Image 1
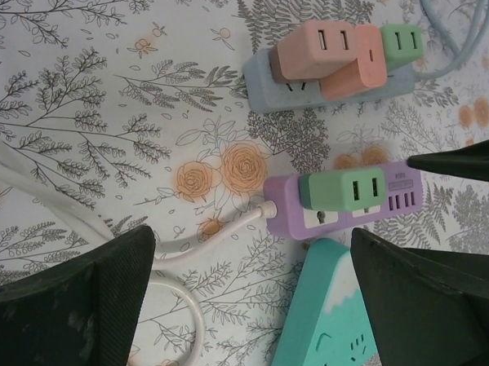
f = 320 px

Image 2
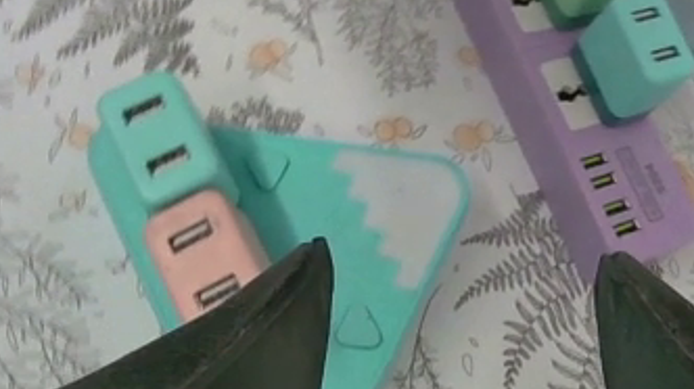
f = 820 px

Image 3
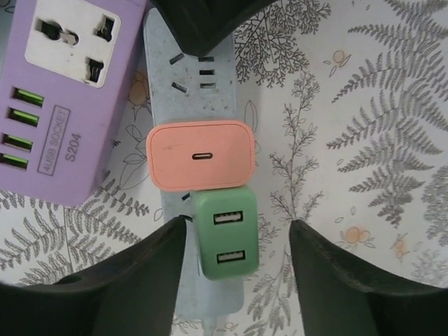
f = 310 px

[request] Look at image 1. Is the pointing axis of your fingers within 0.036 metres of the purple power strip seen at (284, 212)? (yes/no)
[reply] No
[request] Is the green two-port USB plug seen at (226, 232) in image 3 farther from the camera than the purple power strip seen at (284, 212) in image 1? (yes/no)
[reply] No
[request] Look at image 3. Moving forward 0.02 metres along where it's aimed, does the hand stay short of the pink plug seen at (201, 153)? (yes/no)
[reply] No
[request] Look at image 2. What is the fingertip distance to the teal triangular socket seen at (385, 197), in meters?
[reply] 0.149
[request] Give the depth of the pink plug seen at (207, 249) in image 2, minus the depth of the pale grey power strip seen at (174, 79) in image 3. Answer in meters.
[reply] 0.082
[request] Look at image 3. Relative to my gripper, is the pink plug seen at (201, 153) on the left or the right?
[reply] left
